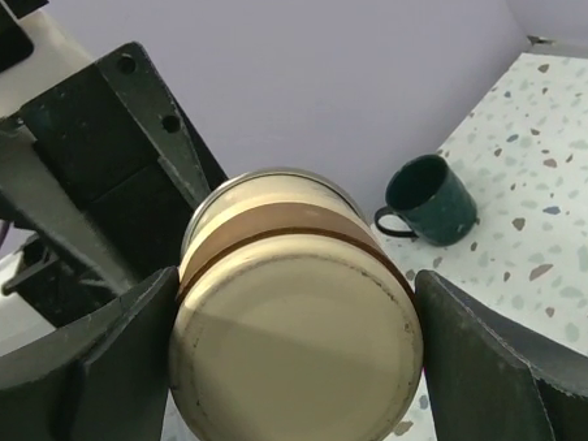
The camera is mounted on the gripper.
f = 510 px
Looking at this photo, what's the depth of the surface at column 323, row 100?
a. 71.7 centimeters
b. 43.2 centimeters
a
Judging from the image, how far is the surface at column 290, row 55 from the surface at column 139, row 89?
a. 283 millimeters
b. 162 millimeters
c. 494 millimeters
c
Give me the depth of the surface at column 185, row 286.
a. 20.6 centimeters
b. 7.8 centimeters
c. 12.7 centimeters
c
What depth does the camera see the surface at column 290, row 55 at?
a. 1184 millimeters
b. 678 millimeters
b
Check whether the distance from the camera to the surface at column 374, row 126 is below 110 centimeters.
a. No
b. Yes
b
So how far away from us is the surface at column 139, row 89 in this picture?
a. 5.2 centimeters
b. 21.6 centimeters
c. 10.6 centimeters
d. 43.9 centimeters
b
